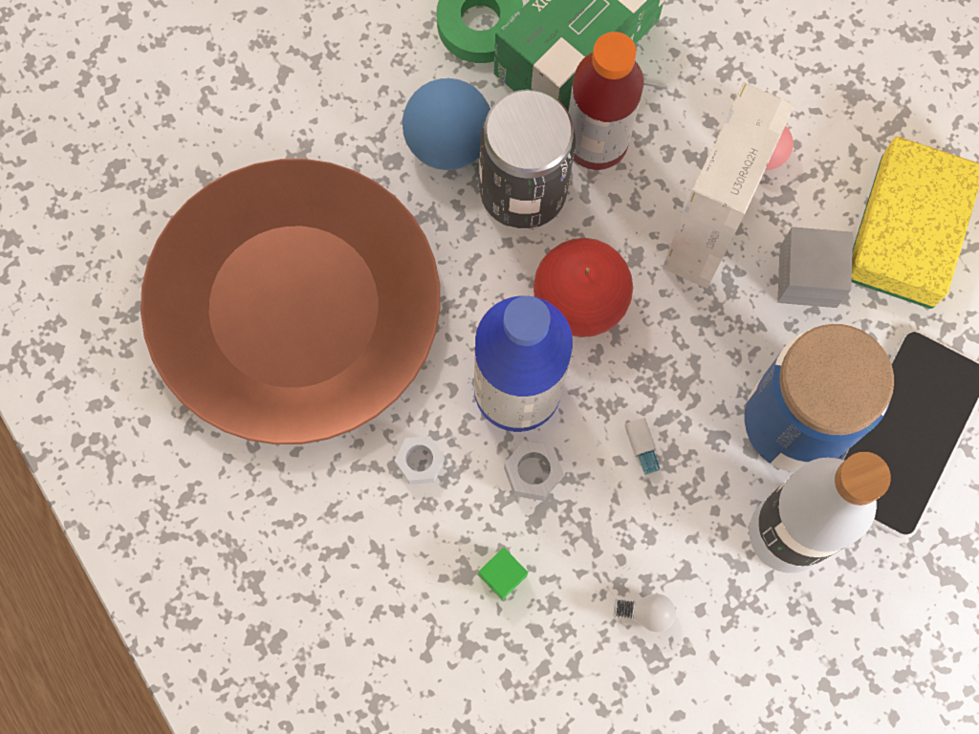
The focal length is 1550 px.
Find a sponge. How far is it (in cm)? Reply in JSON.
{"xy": [915, 223], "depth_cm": 118.2}
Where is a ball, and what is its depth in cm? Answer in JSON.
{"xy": [445, 123], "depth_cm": 116.6}
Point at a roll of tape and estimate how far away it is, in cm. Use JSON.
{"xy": [467, 37], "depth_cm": 123.7}
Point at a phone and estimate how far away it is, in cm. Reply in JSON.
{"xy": [920, 427], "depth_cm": 117.3}
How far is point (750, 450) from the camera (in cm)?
117.5
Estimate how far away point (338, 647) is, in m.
1.134
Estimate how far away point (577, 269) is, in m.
1.137
